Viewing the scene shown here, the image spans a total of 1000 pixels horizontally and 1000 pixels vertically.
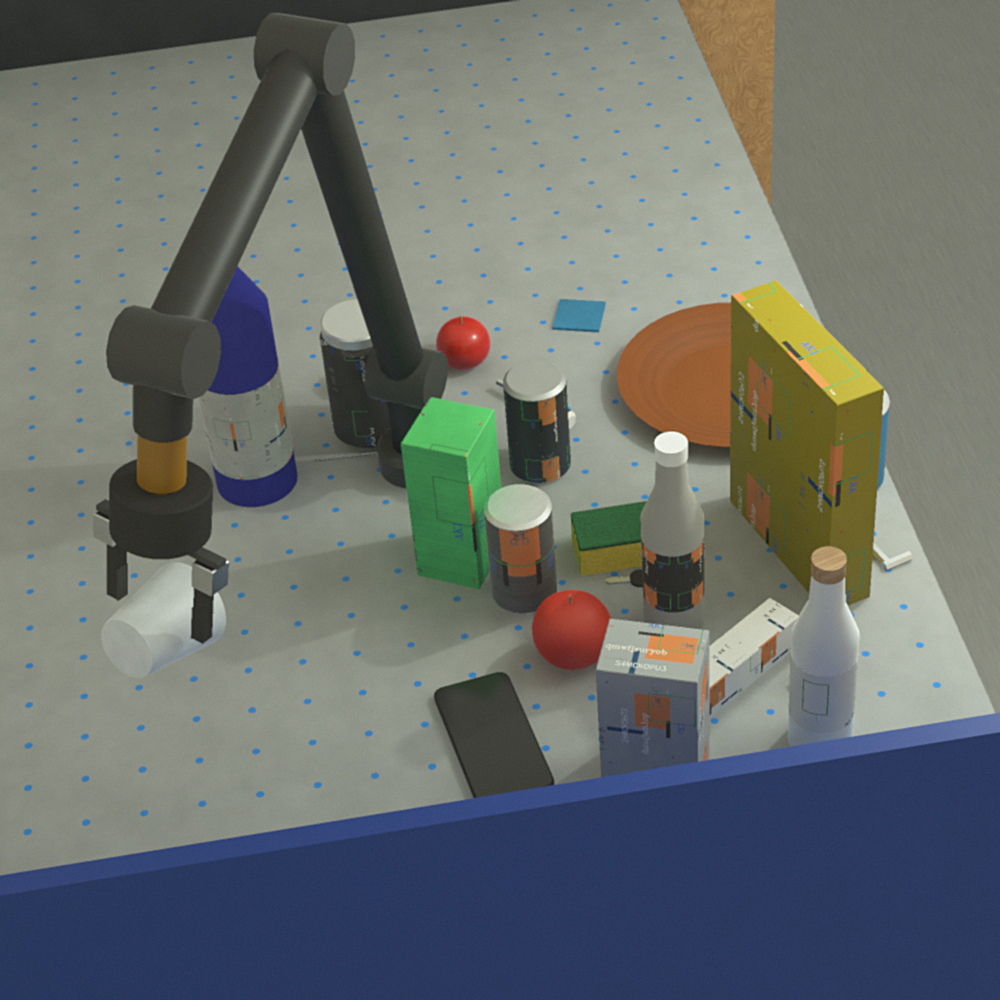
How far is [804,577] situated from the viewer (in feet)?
7.075

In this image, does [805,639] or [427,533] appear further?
[427,533]

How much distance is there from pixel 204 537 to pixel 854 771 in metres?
0.563

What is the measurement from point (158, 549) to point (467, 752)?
40.5 cm

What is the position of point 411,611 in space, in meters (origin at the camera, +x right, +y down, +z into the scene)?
(-0.089, 0.112, 2.179)

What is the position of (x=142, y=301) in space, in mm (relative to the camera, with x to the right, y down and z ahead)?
(-429, -238, 2601)

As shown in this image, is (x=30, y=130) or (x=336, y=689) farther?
(x=30, y=130)

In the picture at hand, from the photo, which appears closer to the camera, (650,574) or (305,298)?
(650,574)

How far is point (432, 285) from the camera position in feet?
8.486

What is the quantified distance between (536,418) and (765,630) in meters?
0.347

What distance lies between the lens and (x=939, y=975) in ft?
6.364

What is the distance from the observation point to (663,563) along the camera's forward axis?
6.745 ft

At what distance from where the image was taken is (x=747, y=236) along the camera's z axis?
103.09 inches

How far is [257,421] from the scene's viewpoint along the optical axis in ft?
7.341

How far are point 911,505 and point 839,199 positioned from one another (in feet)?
2.693

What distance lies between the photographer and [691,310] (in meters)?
2.480

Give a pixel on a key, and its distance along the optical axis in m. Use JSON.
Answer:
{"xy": [631, 579], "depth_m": 2.187}

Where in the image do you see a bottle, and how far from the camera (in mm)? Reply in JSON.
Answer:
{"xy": [248, 403], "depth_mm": 2219}

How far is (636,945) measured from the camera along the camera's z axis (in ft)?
6.039
